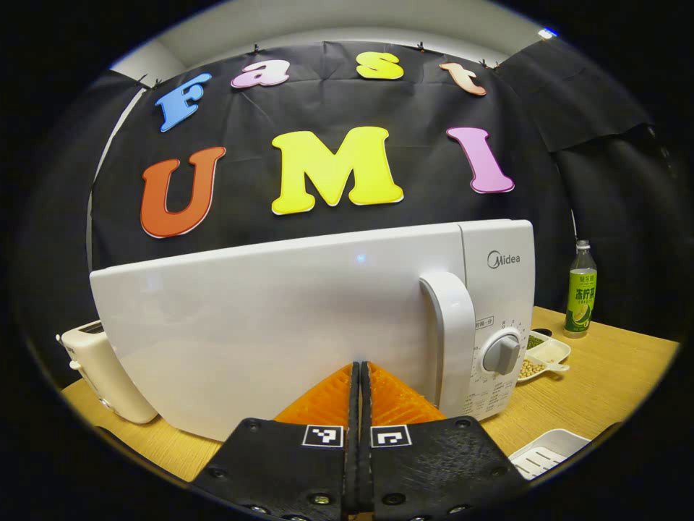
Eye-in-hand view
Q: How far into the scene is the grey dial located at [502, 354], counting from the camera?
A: 13.4 cm.
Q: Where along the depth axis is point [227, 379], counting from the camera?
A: 13.5 cm.
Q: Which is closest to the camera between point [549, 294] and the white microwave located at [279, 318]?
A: The white microwave located at [279, 318].
